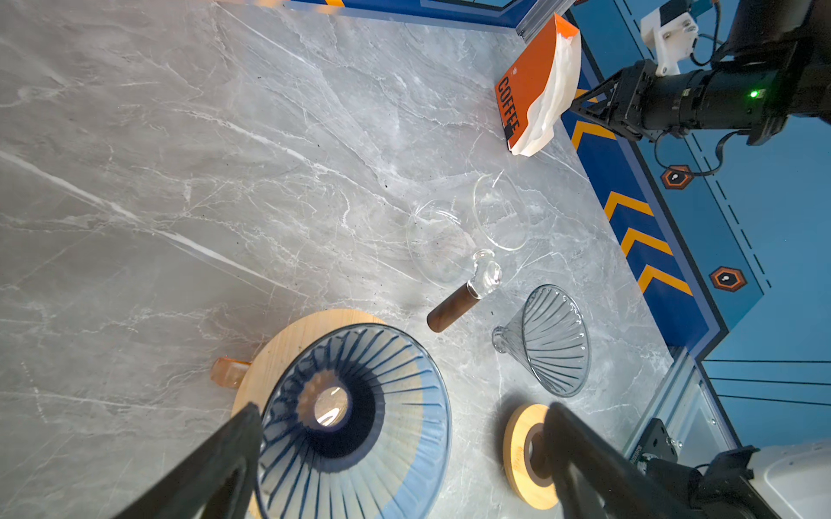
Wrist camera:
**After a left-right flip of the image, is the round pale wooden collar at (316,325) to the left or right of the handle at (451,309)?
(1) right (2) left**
1

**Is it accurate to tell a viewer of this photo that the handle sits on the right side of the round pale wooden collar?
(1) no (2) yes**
2

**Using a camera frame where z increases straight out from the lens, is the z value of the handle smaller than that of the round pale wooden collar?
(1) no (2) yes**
1

